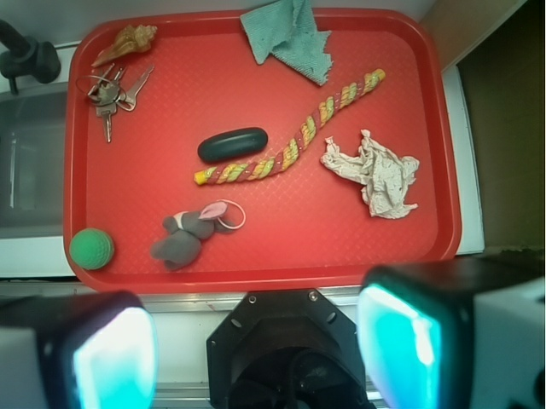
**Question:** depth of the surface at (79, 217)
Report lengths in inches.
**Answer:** 11.4

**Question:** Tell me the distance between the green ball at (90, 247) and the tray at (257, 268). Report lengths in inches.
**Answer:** 6.4

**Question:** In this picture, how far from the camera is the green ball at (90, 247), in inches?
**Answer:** 10.2

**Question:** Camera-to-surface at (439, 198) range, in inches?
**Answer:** 11.5

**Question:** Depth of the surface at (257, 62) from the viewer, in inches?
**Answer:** 12.0

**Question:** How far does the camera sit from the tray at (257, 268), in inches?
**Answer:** 11.4

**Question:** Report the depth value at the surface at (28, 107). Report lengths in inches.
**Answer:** 12.2

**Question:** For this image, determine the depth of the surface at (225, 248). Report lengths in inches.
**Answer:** 11.4

